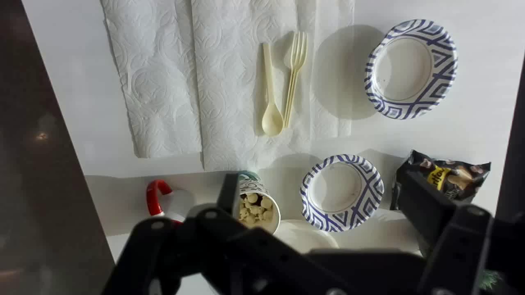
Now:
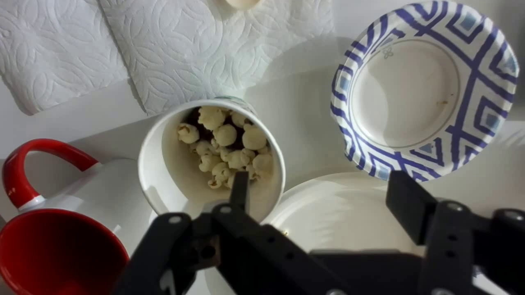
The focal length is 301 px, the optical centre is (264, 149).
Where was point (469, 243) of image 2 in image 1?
on the gripper
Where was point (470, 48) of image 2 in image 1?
[367, 175]
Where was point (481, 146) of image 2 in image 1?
[363, 220]
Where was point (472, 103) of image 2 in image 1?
[364, 198]
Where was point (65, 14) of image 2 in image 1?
[180, 116]
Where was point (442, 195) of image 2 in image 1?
[341, 241]
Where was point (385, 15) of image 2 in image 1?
[332, 156]
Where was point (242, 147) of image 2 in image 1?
[259, 205]
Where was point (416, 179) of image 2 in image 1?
[332, 230]
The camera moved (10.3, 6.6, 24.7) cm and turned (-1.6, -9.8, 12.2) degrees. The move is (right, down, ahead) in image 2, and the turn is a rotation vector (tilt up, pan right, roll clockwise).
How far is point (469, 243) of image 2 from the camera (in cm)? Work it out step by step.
Match in image 1: it moves with the camera, so can't triangulate
Estimated depth ≈ 9.1 cm
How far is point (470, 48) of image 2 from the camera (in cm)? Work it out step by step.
Match in image 1: (367, 175)
Lens distortion: small
With the camera's turn undone = (367, 175) rotated by (1.6, 9.8, -12.2) degrees = (431, 138)
Shift in y = 138 - 48 = 90 px
Pixels from centre = 138 - 149 = -11 px
Depth = (focal length * move down - pixels from centre * move ahead) / shift = (301 * 6.6 - (-11) * 24.7) / 90 = (1986.6 - (-271.7)) / 90 = 2258.3 / 90 = 25.1 cm
